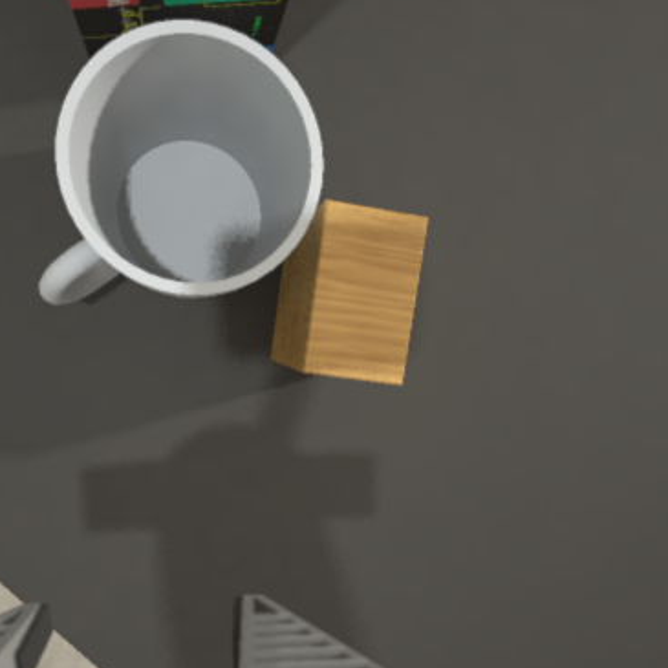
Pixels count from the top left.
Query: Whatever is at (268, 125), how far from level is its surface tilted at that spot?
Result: 88 deg
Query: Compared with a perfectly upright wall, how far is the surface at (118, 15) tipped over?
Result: 0 deg
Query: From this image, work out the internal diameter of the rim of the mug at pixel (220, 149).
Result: 9cm
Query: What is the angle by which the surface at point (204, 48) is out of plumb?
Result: 0 deg
